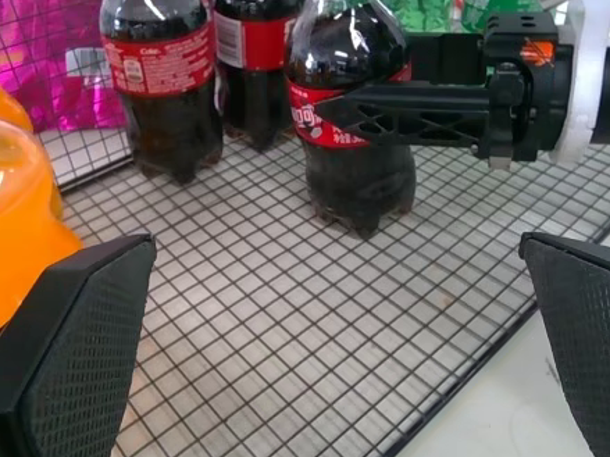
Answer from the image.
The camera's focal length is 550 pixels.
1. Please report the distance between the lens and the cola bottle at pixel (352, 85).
Around 25.0 cm.
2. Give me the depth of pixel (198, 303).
Looks like 27.8 cm.
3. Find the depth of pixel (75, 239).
Approximately 20.2 cm.
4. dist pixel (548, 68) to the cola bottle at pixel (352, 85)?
About 8.2 cm apart.
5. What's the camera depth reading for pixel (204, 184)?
That's 35.1 cm.
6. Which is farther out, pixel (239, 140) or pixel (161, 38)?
Pixel (239, 140), by depth.
